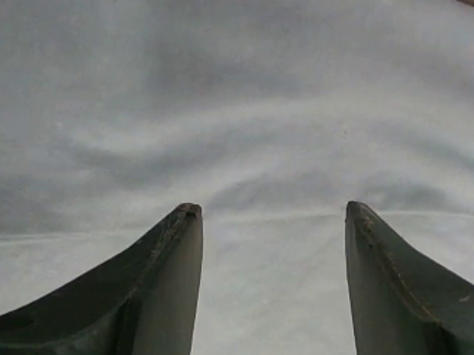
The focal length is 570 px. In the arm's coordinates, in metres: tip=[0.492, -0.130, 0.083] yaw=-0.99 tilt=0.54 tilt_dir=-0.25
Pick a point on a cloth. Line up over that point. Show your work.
Cloth: pixel (105, 48)
Going straight down, the gripper lands at: (207, 126)
Gap right in the picture ≈ -0.030 m
Gap up in the picture ≈ 0.033 m
Picture right, in the arm's axes = (cos(yaw), sin(yaw)) = (cos(-0.99), sin(-0.99)) = (0.549, -0.836)
Picture up, in the arm's axes = (-sin(yaw), cos(yaw)) = (0.836, 0.549)
Move = gap right × picture right + gap up × picture up = -0.030 × (0.549, -0.836) + 0.033 × (0.836, 0.549) = (0.011, 0.043) m
New position = tip + move = (0.492, -0.130) + (0.011, 0.043) = (0.503, -0.087) m
Length of the move = √(0.011² + 0.043²) = 0.044 m
Lined up before moving (within 0.02 m)? 0.044 ≥ 0.02, so no
